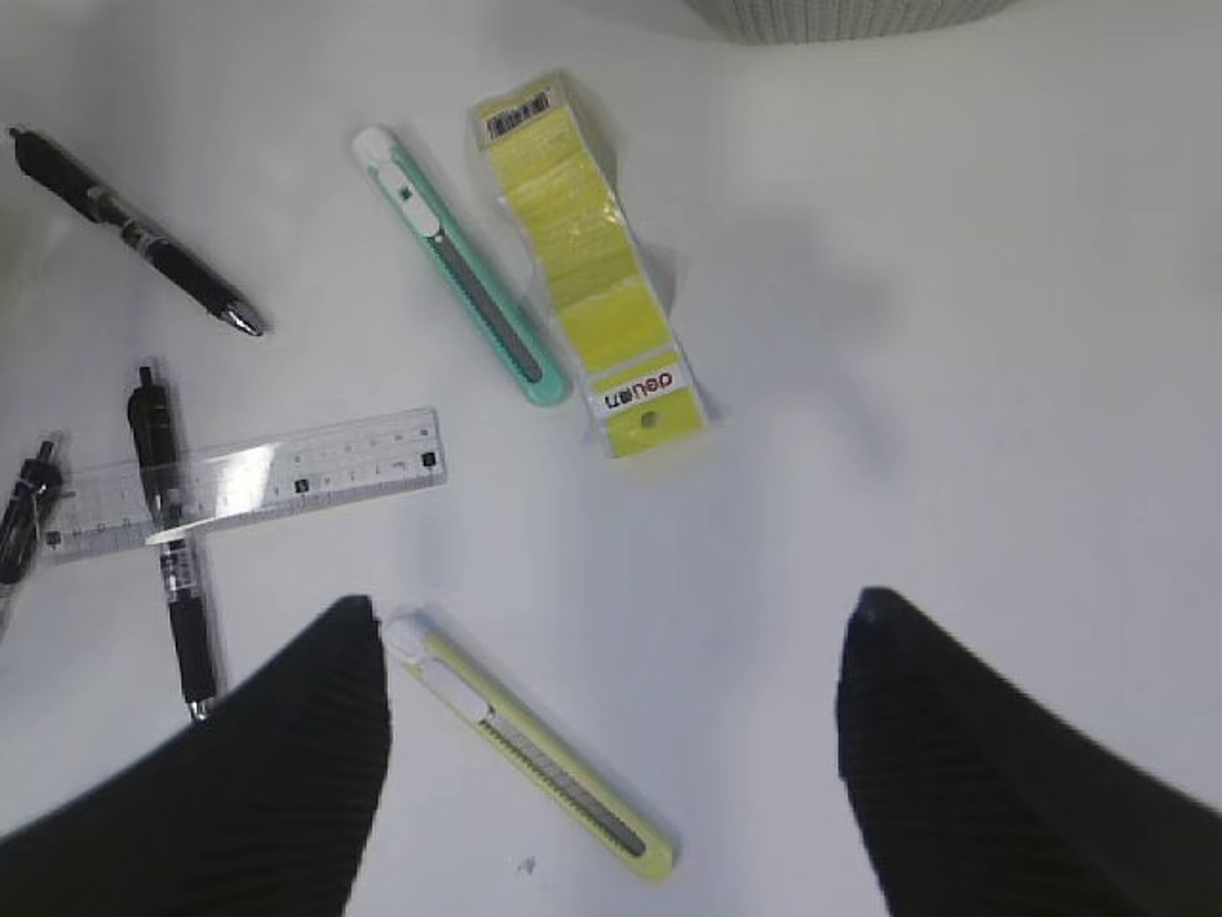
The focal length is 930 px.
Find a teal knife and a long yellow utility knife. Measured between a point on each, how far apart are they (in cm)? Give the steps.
Teal knife: pixel (493, 310), depth ~ 34.8 cm
Long yellow utility knife: pixel (413, 640), depth ~ 33.9 cm
Difference across the image ~ 12.4 cm
Depth difference = 34.8 - 33.9 = 0.9 cm
Straight-line distance = sqrt(difference across the image**2 + depth difference**2) = sqrt(12.4**2 + 0.9**2) = 12.4 cm
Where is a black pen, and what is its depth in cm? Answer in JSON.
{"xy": [44, 161], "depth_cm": 38.8}
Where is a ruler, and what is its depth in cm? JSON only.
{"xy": [363, 459], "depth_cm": 35.9}
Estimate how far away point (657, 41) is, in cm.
35.2
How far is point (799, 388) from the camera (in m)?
0.33
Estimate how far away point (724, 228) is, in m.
0.34
